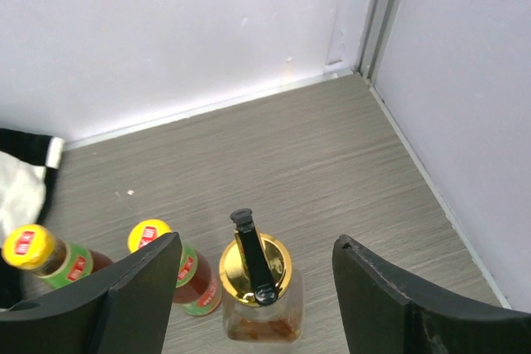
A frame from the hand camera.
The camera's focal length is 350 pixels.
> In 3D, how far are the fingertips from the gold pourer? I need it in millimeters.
11 millimetres.
